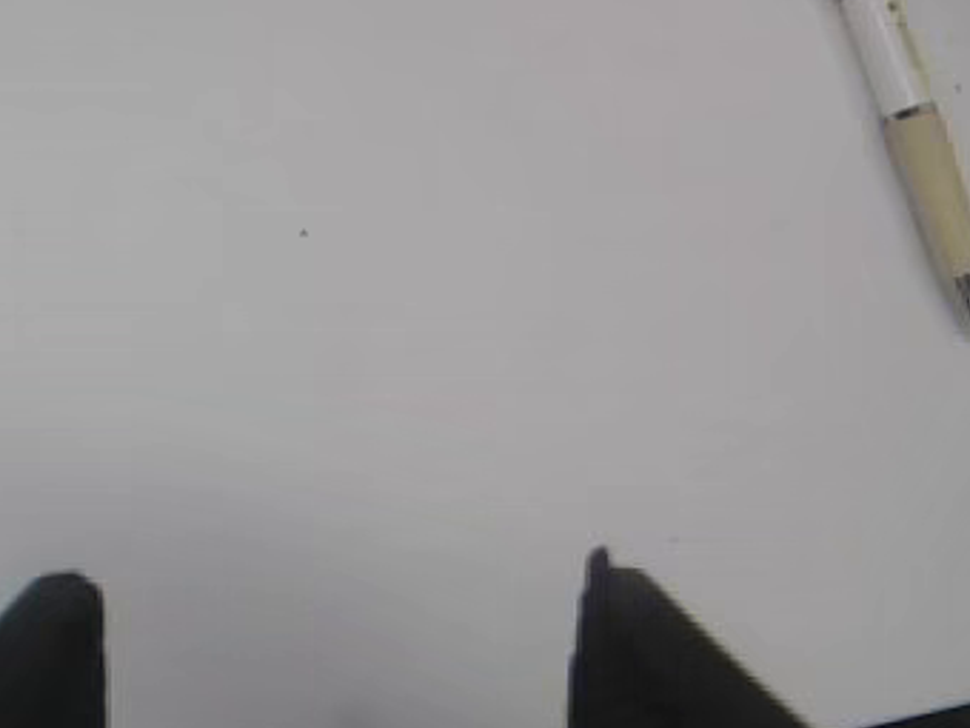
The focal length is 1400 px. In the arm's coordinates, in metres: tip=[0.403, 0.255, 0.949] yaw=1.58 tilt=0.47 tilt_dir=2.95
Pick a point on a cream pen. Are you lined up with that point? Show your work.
Cream pen: at (877, 21)
Going straight down, the gripper lands at: (243, 525)
Offset right in the image ≈ 0.142 m
Offset up in the image ≈ 0.114 m
Image right, in the arm's axes = (cos(yaw), sin(yaw)) = (cos(1.58), sin(1.58)) = (-0.009, 1.000)
Image up, in the arm's axes = (-sin(yaw), cos(yaw)) = (-1.000, -0.009)
Move = offset right · image right + offset up · image up = 0.142 · (-0.009, 1.000) + 0.114 · (-1.000, -0.009) = (-0.115, 0.141) m
New position = tip + move = (0.403, 0.255) + (-0.115, 0.141) = (0.288, 0.396) m
Distance to move = √((-0.115)² + 0.141²) = 0.182 m
Lined up (within 0.02 m)? 0.182 ≥ 0.02, so no
